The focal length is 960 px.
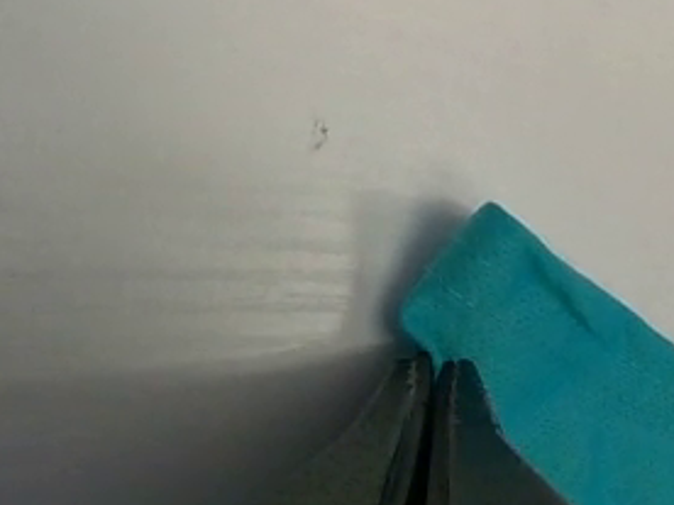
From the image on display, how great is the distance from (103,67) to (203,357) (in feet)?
0.128

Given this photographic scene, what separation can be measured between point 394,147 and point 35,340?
61 millimetres

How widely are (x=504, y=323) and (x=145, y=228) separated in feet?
0.212

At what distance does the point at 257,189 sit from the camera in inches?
5.35

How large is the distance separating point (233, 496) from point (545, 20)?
9.8 centimetres

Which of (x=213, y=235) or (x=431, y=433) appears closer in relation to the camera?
(x=431, y=433)

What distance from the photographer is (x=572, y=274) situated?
16.9cm

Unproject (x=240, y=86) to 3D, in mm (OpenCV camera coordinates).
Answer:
(-13, -23, 134)

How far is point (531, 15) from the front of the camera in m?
0.169

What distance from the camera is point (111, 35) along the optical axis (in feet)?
0.403

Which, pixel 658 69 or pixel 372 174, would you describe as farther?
pixel 658 69

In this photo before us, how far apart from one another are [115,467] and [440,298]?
5.6 centimetres

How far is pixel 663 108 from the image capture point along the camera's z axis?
19.3 cm

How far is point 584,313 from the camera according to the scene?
172 millimetres

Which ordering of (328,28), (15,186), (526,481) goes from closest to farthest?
(526,481)
(15,186)
(328,28)

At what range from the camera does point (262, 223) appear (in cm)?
13.6

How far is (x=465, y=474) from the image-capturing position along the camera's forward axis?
0.094 m

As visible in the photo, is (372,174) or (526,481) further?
(372,174)

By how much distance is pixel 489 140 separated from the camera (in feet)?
0.533

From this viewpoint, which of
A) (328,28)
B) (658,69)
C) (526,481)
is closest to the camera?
(526,481)

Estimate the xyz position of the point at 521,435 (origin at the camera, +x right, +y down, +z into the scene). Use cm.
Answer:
(3.2, 3.2, 16.5)

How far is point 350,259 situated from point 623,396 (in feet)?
0.227

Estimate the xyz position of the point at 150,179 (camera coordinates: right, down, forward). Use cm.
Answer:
(-2.3, -0.9, 12.6)
